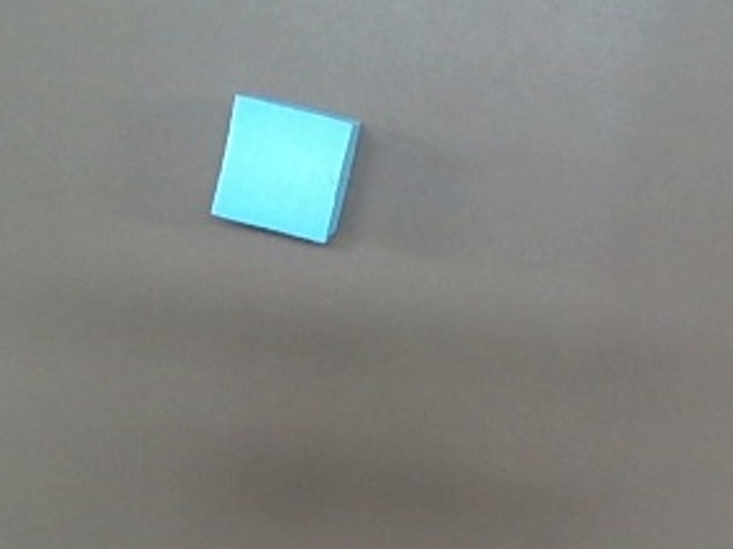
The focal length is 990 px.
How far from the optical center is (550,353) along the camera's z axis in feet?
1.88

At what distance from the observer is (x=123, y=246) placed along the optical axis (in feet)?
1.89

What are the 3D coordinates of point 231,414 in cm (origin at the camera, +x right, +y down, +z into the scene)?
(-7.9, 8.4, 59.0)

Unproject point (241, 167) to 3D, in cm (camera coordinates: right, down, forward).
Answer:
(-6.2, -5.3, 51.1)

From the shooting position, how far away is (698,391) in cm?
57.0

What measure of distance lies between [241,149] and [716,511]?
1.157 feet

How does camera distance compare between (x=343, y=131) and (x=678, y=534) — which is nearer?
(x=343, y=131)

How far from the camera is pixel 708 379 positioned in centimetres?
56.9

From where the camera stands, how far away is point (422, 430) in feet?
1.92

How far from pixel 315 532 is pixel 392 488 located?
0.06m

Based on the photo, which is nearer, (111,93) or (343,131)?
(343,131)

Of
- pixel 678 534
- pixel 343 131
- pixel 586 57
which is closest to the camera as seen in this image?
pixel 343 131

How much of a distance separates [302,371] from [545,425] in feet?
0.48

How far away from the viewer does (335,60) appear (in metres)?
0.55

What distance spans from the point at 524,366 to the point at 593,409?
50 mm

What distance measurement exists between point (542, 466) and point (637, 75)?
23.2 centimetres

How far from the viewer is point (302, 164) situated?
50.8 centimetres

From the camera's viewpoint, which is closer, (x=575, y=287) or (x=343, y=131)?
(x=343, y=131)

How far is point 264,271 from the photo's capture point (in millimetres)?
574

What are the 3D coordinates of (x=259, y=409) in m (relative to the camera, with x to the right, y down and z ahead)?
(-0.062, 0.081, 0.588)

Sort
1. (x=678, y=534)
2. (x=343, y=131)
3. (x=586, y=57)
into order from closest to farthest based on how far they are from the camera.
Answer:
(x=343, y=131) < (x=586, y=57) < (x=678, y=534)

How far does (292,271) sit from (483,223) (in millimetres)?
112

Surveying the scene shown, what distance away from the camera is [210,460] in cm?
59.5
